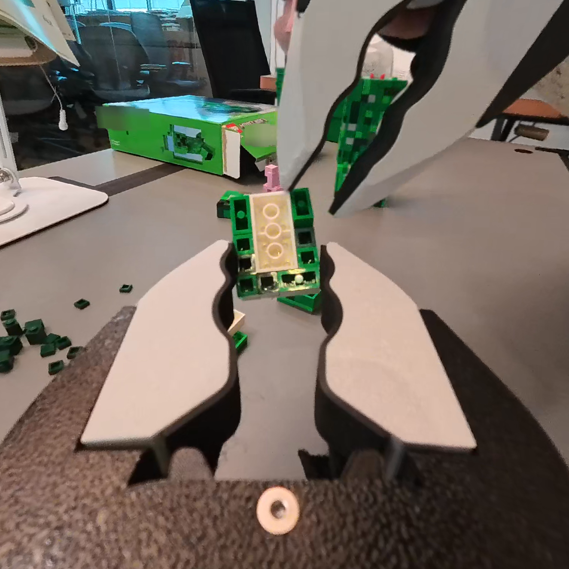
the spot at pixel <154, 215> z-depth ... 0.402 m
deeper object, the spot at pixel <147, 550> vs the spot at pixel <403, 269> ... The spot at pixel <403, 269>
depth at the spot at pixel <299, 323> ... 0.260 m
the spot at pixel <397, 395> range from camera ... 0.072 m
